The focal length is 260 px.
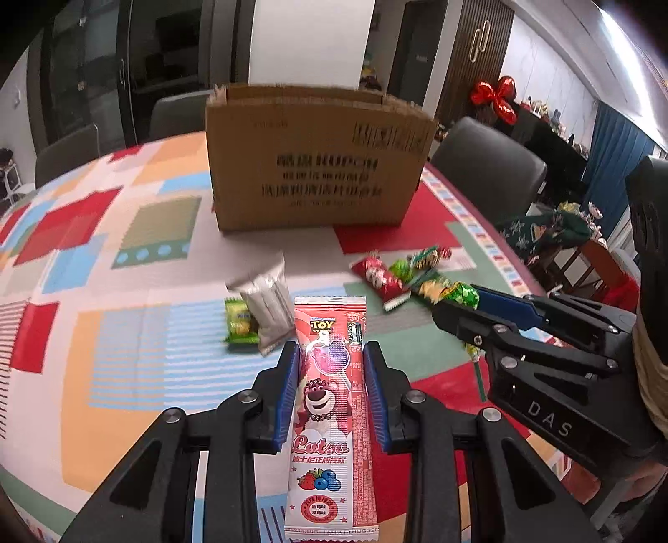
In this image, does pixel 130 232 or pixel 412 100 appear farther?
pixel 412 100

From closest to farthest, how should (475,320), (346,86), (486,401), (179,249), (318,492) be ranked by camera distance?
(318,492) → (475,320) → (486,401) → (179,249) → (346,86)

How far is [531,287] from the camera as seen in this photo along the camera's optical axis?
294 mm

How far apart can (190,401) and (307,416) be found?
116mm

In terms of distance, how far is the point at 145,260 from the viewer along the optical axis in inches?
9.30

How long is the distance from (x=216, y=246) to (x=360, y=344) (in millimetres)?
212

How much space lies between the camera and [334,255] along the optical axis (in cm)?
27.7

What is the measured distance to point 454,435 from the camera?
6.6cm

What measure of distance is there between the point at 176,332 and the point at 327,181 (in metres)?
0.208

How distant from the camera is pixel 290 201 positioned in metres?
0.264

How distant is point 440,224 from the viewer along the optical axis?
35.3 cm

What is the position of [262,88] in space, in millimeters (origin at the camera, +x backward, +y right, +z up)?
(-263, -92, 263)

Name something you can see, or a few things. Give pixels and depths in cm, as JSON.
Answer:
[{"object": "patchwork-coloured tablecloth", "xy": [125, 342], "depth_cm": 17.4}, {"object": "silver foil snack pouch", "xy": [268, 299], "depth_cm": 18.4}, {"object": "small green candy sachet", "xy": [238, 321], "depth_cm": 19.2}]

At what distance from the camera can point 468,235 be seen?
34.7 cm

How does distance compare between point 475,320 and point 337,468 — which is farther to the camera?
point 475,320

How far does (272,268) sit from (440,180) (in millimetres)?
433

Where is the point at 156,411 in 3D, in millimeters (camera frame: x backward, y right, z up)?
(-145, -134, -98)

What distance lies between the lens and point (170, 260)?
0.795 ft
